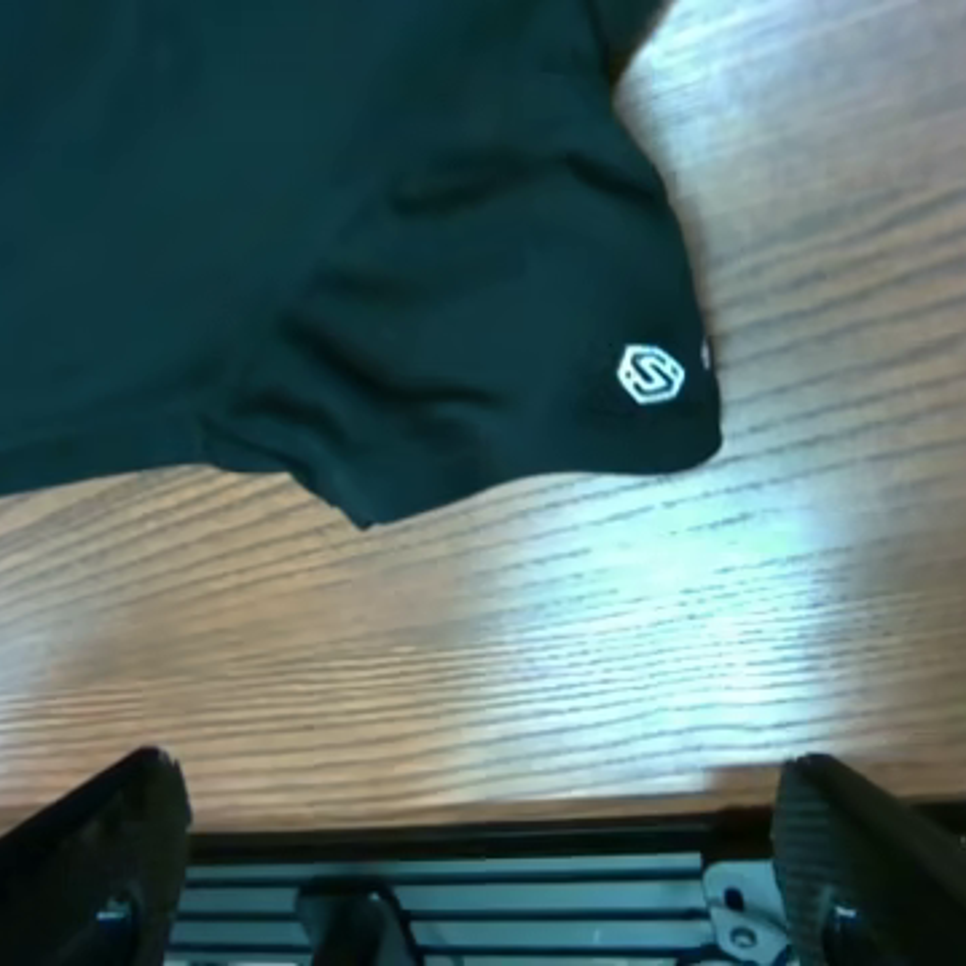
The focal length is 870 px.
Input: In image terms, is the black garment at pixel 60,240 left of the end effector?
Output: yes
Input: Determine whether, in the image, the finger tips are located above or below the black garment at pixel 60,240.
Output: below
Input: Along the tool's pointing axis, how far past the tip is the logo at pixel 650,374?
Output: about 16.5 centimeters
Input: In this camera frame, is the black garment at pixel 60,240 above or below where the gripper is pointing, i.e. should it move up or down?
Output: up
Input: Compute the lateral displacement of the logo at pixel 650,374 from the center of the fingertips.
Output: right: 4.8 centimeters
